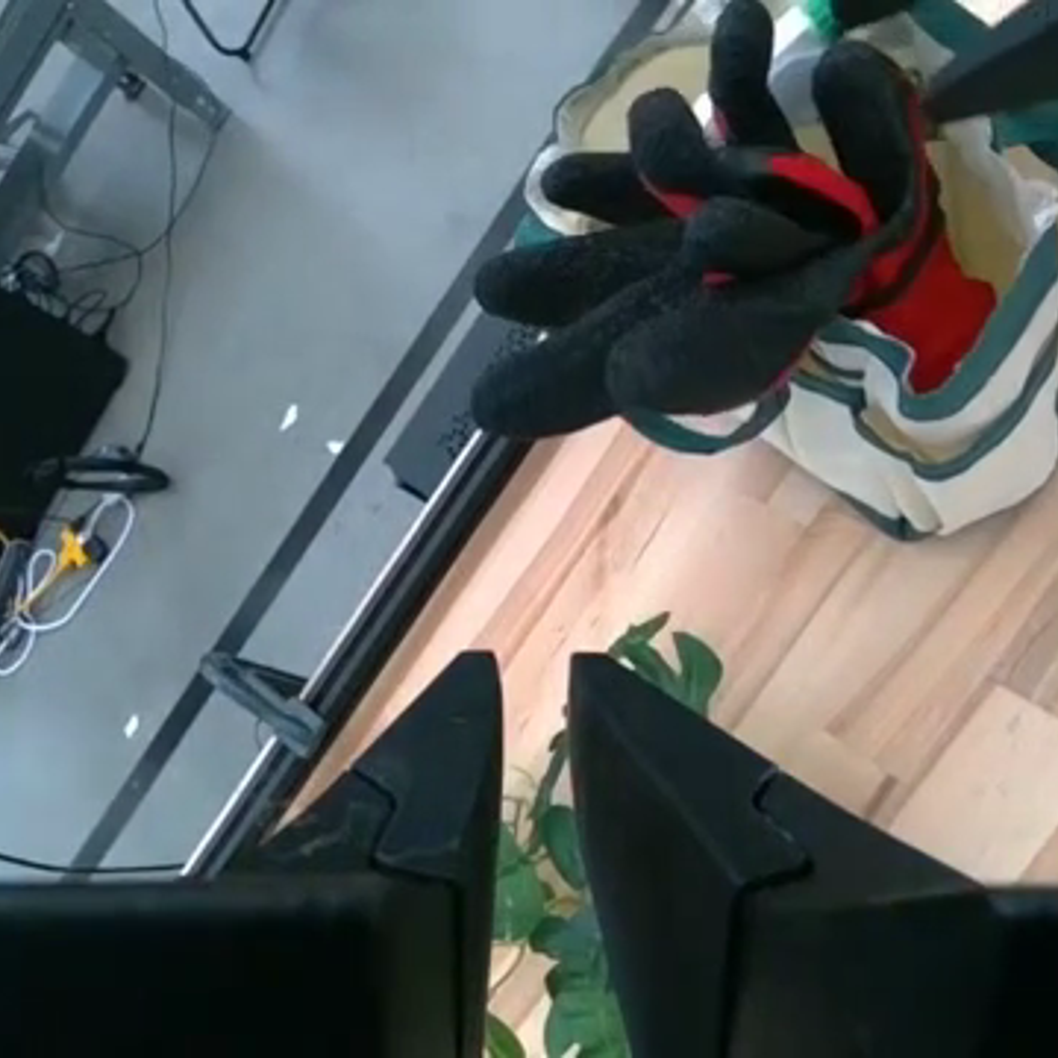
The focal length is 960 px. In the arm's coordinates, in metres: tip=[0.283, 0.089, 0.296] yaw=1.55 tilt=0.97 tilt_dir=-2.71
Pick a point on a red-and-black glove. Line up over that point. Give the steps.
Red-and-black glove: at (739, 239)
Spot straight below the gripper: (945, 931)
Gap right in the image ≈ 0.011 m (measured parallel to the ground, though from here the point appears left of the landing spot)
Gap up in the image ≈ 0.163 m
Image right, in the arm's axes = (cos(yaw), sin(yaw)) = (cos(1.55), sin(1.55)) = (0.021, 1.000)
Image up, in the arm's axes = (-sin(yaw), cos(yaw)) = (-1.000, 0.021)
Move = gap right · image right + gap up · image up = 0.011 · (0.021, 1.000) + 0.163 · (-1.000, 0.021) = (-0.163, 0.014) m
New position = tip + move = (0.283, 0.089) + (-0.163, 0.014) = (0.120, 0.103) m
Distance to move = √((-0.163)² + 0.014²) = 0.164 m
Lined up already (within 0.02 m)? 0.164 ≥ 0.02, so no
